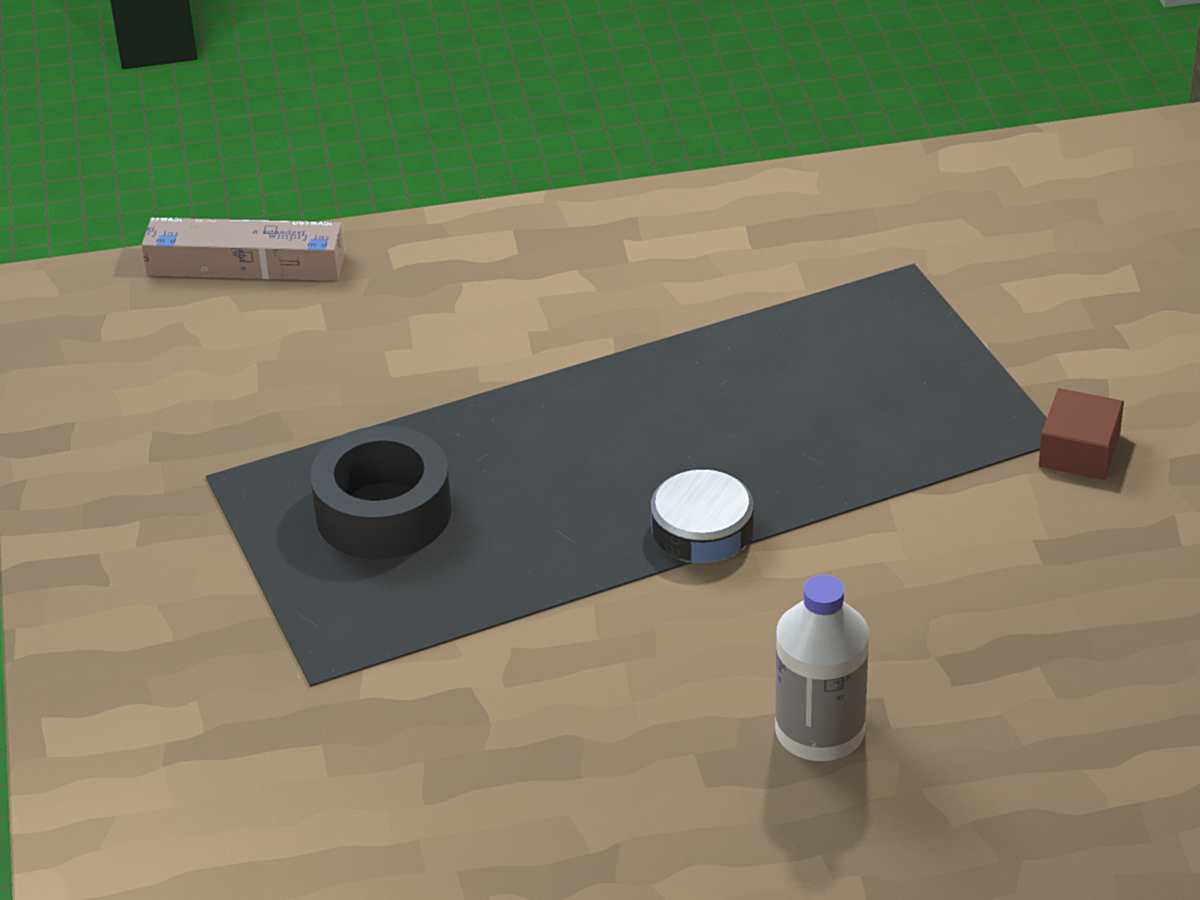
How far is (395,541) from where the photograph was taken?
237.8 centimetres

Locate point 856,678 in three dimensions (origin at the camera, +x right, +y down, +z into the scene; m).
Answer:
(0.193, 0.172, 2.161)

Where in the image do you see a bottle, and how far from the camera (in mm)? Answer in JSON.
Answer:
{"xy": [821, 674], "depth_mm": 2145}

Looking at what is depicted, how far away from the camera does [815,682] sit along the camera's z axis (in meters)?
2.151

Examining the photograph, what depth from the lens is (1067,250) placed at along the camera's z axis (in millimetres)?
2678

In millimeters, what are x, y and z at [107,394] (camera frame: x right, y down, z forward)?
(-440, -50, 2566)

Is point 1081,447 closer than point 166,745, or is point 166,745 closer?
point 166,745

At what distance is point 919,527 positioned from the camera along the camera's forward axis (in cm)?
240.1

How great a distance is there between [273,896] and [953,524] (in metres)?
0.662

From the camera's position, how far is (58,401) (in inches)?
100.80

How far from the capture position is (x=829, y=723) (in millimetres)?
2180

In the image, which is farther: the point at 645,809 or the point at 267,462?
the point at 267,462

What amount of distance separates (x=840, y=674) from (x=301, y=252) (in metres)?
0.770

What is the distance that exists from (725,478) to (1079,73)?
6.338 feet

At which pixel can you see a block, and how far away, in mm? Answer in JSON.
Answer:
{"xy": [1081, 433], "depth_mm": 2424}

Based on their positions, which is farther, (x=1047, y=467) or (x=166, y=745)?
(x=1047, y=467)

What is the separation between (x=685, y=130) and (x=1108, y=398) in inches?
66.78

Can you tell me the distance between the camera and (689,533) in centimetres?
235.1

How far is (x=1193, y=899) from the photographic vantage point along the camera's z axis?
2094 millimetres
